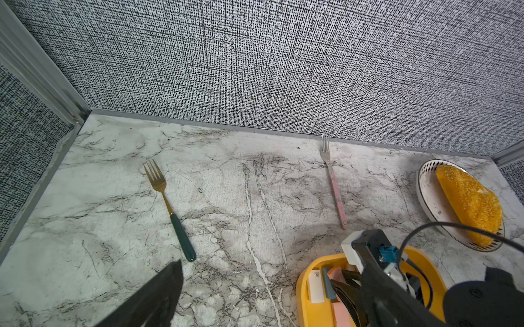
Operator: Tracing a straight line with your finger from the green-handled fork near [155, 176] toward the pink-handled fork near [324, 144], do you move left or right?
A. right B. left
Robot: A.
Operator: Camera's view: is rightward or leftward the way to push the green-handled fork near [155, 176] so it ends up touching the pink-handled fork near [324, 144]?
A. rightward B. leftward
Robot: A.
